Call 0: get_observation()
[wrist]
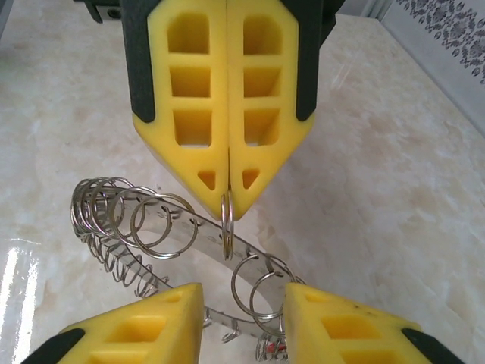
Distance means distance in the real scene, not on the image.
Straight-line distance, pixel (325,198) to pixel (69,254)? 26 cm
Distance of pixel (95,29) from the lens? 43 cm
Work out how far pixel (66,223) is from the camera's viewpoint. 26 cm
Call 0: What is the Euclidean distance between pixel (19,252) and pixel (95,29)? 34 cm
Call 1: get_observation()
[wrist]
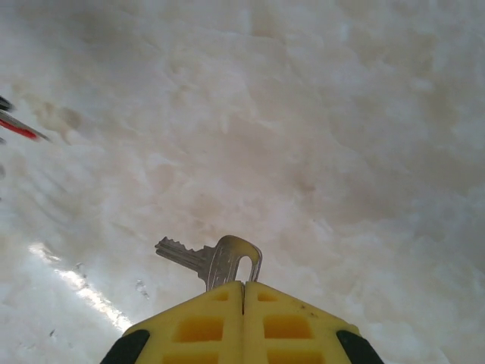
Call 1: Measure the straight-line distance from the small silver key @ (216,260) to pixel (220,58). 17 cm
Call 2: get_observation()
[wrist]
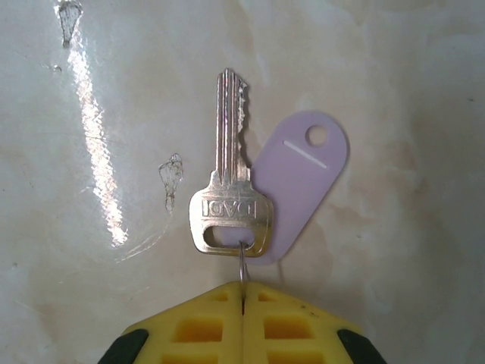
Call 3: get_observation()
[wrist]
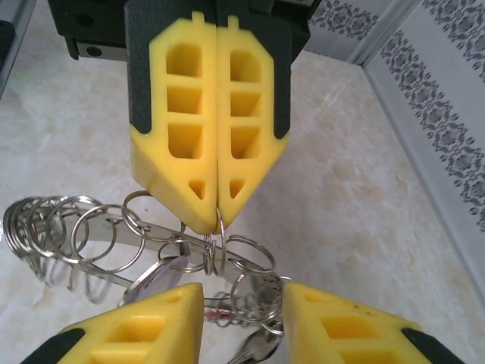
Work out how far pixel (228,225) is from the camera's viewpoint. 10 cm
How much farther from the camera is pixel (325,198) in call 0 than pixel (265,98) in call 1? 9 cm
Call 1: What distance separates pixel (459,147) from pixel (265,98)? 16 cm
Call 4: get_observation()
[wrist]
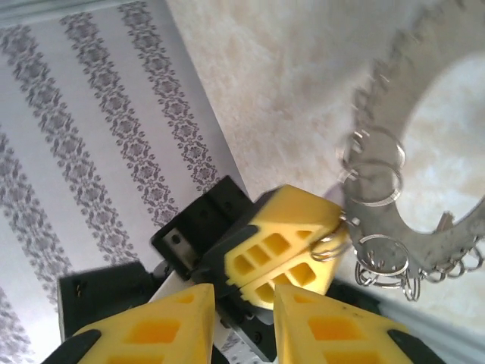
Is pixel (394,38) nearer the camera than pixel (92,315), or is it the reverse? pixel (92,315)
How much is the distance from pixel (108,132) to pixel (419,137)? 66 cm
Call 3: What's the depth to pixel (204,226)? 9 cm
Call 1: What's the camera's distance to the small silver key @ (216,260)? 24 cm
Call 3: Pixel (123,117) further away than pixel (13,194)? yes
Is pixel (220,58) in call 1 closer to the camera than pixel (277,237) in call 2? no
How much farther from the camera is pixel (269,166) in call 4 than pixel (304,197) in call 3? 11 cm
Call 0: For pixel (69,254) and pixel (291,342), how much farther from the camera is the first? 16 cm
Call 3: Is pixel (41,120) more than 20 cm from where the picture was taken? yes
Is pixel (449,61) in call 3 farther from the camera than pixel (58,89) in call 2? yes
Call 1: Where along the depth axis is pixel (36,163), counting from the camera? 25 cm
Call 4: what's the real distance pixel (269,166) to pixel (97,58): 49 cm
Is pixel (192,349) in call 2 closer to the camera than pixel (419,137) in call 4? yes
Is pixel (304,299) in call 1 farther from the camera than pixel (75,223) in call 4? no
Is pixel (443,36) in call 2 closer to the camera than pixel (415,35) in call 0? yes
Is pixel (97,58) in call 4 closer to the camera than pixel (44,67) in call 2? no
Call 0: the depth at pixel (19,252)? 24 cm
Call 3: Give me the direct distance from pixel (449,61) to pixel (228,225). 72 cm
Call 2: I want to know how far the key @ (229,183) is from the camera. 9 cm
